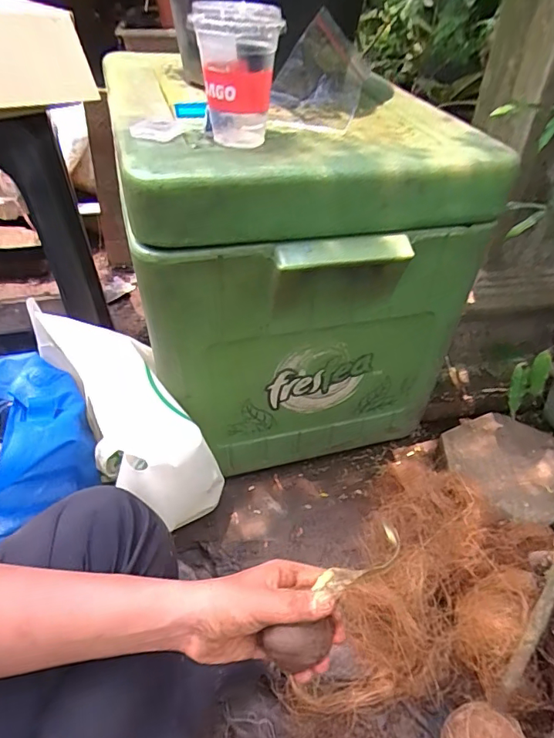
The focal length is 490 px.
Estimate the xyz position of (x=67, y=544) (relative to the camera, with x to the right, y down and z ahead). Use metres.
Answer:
(-0.184, 0.154, 0.433)

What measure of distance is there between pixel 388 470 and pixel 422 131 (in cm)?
49.8

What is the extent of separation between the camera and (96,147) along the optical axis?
110.2 cm

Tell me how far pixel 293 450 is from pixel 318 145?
1.449ft

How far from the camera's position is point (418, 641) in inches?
20.88

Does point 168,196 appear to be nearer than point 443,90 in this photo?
Yes

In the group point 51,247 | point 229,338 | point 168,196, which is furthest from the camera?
point 51,247

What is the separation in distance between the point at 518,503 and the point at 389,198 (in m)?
0.472

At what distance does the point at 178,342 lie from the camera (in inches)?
23.45

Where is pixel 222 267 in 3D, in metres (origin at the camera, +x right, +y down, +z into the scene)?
(-0.056, -0.105, 0.524)

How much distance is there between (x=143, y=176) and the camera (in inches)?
18.89

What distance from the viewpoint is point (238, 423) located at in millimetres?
706

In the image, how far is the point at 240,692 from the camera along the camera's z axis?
22.07 inches

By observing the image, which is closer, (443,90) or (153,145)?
(153,145)

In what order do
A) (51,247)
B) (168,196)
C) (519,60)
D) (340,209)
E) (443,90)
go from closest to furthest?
(168,196), (340,209), (519,60), (51,247), (443,90)

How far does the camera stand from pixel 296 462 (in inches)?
33.02

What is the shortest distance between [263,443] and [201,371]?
17.3 centimetres

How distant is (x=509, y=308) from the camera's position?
2.758ft

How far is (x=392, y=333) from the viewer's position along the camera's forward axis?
664 millimetres

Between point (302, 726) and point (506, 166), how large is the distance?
672 millimetres

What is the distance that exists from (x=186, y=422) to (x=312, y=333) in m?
0.193

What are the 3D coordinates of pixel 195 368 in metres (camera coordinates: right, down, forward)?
(-0.102, 0.000, 0.628)
